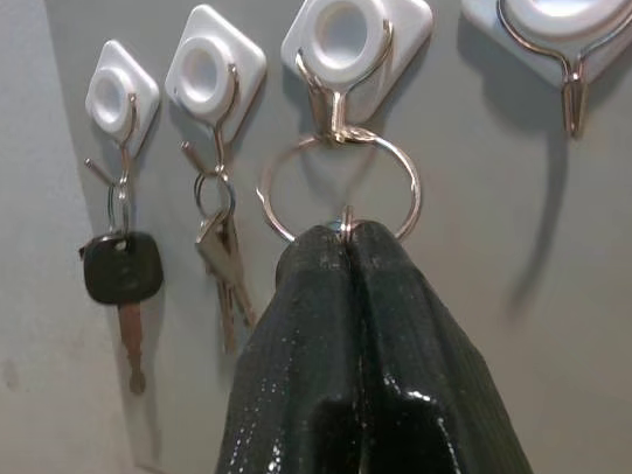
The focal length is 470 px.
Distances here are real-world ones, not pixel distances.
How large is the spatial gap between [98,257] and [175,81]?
0.086 m

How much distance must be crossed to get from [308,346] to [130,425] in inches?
9.79

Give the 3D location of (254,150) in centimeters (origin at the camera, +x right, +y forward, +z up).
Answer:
(-2.3, 17.4, 3.3)

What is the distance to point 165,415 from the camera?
244 mm

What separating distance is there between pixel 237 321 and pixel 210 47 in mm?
109

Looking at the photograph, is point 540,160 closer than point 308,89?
Yes

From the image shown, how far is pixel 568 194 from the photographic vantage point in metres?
0.121

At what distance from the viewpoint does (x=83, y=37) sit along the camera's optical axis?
22.1cm

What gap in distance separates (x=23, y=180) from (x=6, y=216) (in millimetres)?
41

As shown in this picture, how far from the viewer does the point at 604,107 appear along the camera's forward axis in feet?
0.369

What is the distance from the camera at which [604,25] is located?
0.105 metres

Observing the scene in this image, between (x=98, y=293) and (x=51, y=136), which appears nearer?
(x=98, y=293)

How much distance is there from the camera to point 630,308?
0.119m

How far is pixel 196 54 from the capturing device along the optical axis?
6.86 inches

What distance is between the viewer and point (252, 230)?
0.598 feet

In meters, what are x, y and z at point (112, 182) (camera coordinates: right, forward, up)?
(-0.101, 0.229, 0.027)

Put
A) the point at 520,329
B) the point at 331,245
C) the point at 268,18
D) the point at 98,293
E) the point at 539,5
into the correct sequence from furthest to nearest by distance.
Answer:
1. the point at 98,293
2. the point at 268,18
3. the point at 520,329
4. the point at 539,5
5. the point at 331,245

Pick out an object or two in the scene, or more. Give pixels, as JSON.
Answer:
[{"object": "key ring", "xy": [338, 183]}]
